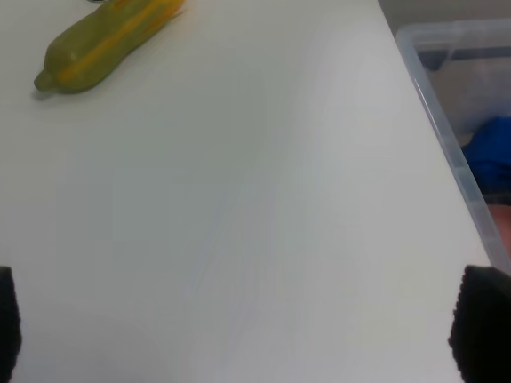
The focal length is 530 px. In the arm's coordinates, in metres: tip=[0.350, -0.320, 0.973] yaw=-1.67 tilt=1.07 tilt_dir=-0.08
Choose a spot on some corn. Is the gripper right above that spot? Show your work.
Corn: at (112, 29)
Spot straight below the gripper: below the image
Error right in the image: about -0.114 m
Error up in the image: about 0.360 m
Image right, in the arm's axes = (cos(yaw), sin(yaw)) = (cos(-1.67), sin(-1.67)) = (-0.099, -0.995)
Image up, in the arm's axes = (-sin(yaw), cos(yaw)) = (0.995, -0.099)
Move = error right * image right + error up * image up = -0.114 * (-0.099, -0.995) + 0.360 * (0.995, -0.099) = (0.369, 0.078) m
Goal = tip + move = (0.350, -0.320) + (0.369, 0.078) = (0.719, -0.242) m
Distance to move = sqrt(0.369^2 + 0.078^2) = 0.377 m
Lined up (within 0.02 m)? 0.377 >= 0.02, so no
